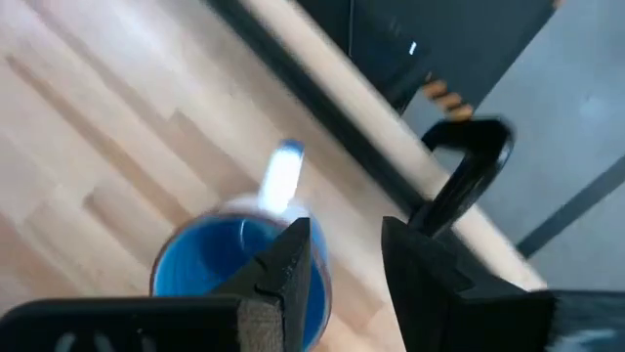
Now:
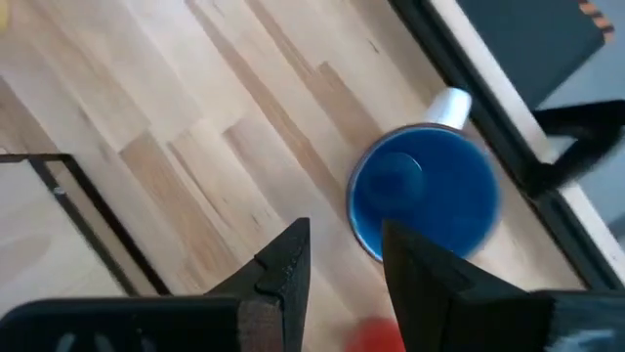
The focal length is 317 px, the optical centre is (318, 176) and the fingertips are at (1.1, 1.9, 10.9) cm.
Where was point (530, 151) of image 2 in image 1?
[416, 185]
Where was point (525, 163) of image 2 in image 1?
[409, 203]
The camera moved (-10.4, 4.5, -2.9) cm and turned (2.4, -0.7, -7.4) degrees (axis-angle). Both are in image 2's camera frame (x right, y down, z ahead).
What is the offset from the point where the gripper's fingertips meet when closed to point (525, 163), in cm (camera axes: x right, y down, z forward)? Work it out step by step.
Match in image 1: (409, 203)
Lens distortion: small
Without the rotation = (409, 203) rotated by (-2.4, 0.7, 7.4) degrees = (409, 228)
Shift in x = 409 - 525 = -116 px
Pixels from centre = 409 - 318 = 91 px
Depth = (focal length * move right - pixels from centre * move ahead) / shift = (317 * (-10.4) - 91 * (-2.9)) / (-116) = (-3296.8 - (-263.9)) / (-116) = -3032.9 / (-116) = 26.1 cm
Right of the camera: about 17.2 cm
Down from the camera: about -1.0 cm
Offset = (right, down, depth) - fingertips = (17.2, -1.0, 26.1) - (1.1, 1.9, 10.9) = (16.1, -2.9, 15.2) cm
Would the fingertips close on that exact spot? no
